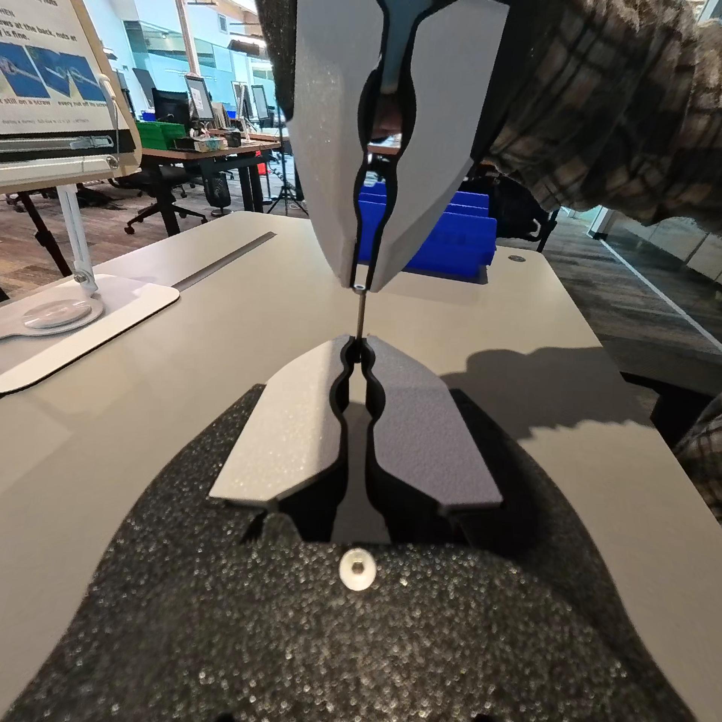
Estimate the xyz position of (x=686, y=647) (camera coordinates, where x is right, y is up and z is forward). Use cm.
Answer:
(17.5, -15.4, 16.3)

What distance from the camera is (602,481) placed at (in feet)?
0.786

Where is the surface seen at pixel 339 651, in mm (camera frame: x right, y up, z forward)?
(-3, -39, 41)

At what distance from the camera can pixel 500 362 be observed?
0.353m

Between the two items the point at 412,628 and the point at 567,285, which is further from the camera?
the point at 567,285

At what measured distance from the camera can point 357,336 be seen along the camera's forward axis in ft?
0.454

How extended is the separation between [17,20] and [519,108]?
1.398 ft

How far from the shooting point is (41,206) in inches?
124.19

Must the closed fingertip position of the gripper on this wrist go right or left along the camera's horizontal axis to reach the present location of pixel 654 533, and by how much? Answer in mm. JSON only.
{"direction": "right", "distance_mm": 204}

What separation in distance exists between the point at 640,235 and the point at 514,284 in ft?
11.918

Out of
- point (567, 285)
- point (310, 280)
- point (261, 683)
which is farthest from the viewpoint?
point (567, 285)

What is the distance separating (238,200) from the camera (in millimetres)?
3886

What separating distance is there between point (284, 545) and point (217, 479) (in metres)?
0.024

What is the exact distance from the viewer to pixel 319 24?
90mm

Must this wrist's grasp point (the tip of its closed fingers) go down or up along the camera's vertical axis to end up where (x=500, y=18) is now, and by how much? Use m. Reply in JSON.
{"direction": "up", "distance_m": 0.094}

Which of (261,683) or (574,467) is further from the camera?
(574,467)

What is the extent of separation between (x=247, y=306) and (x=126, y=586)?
1.320 feet

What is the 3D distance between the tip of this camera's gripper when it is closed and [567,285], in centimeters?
289.2

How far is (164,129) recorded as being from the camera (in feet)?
6.089

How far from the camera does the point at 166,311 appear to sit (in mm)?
395

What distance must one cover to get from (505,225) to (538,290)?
153.9cm

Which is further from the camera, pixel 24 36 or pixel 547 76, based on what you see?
pixel 24 36

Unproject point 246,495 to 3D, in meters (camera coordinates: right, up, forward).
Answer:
(-0.024, -0.028, 0.064)

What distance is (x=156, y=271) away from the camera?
0.486 meters

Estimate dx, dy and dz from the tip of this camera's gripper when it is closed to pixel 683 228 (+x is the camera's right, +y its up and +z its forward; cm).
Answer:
(267.0, 108.5, 236.6)

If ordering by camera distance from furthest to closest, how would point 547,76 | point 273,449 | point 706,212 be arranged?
point 706,212
point 547,76
point 273,449

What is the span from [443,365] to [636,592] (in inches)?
8.71
